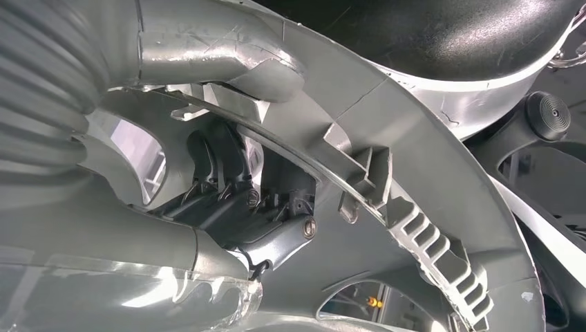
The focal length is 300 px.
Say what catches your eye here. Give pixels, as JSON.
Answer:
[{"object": "wheel cover", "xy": [429, 159]}]

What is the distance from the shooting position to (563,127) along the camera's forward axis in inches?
7.04
